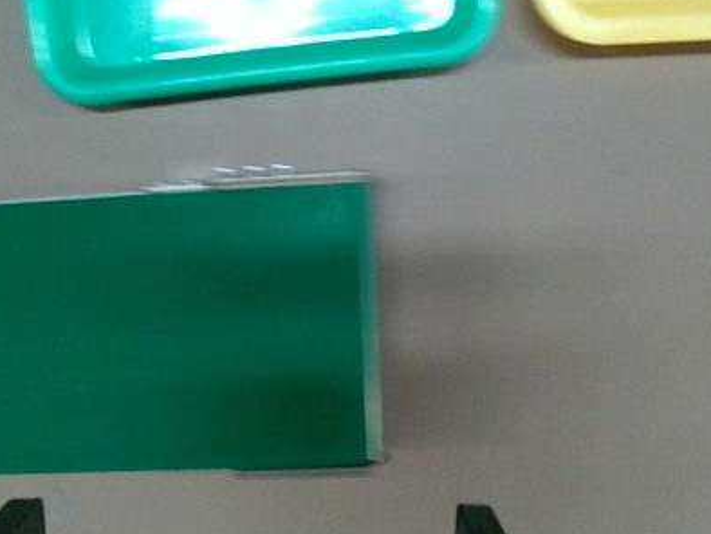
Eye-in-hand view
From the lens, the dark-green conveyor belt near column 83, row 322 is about 35.3 cm away.
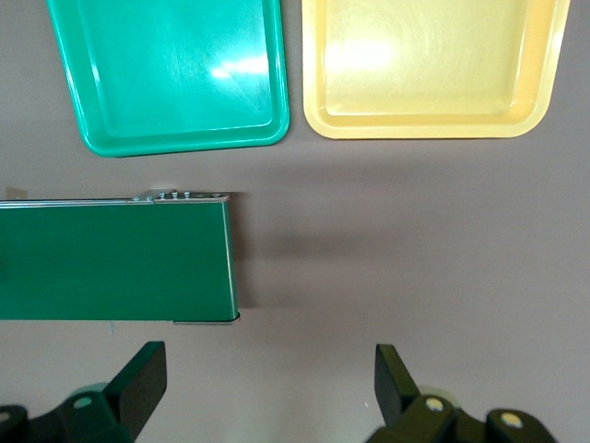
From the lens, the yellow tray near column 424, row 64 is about 40.0 cm away.
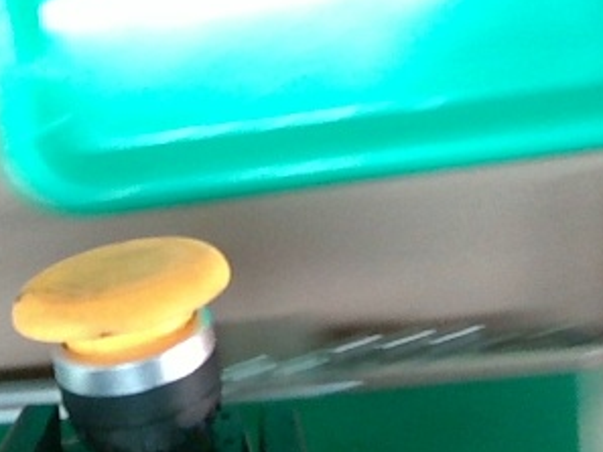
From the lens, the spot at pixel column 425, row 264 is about 29.3 cm away.
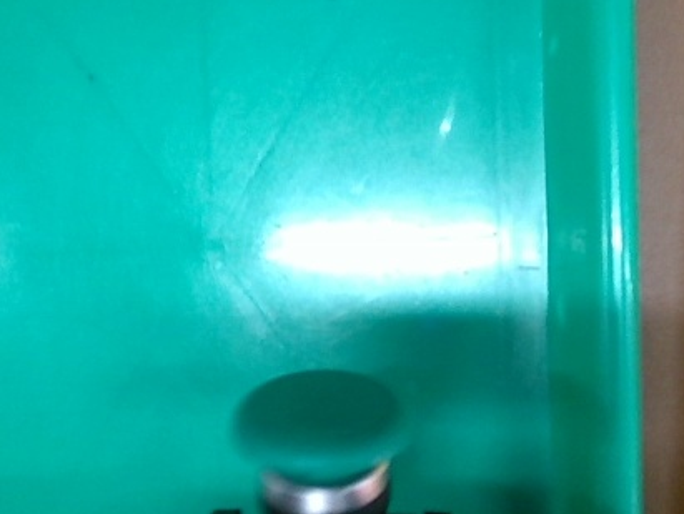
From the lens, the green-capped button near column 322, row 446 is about 13.3 cm away.
